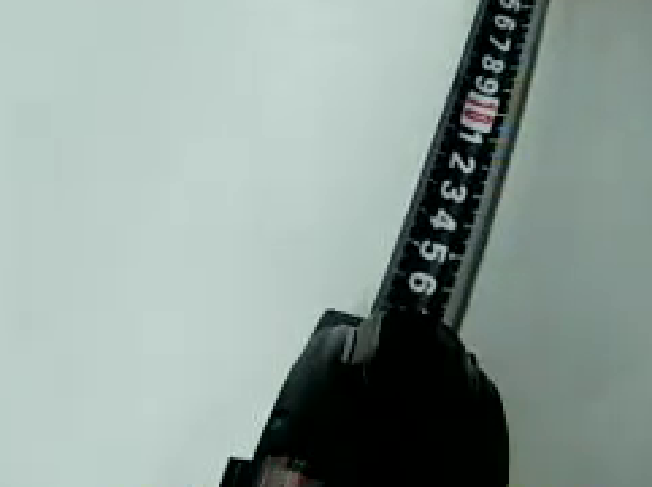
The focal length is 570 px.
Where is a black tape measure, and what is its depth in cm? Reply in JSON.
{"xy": [434, 263], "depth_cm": 16.9}
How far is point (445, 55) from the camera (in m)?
0.201
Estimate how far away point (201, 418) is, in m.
0.158
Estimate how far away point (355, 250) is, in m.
0.177
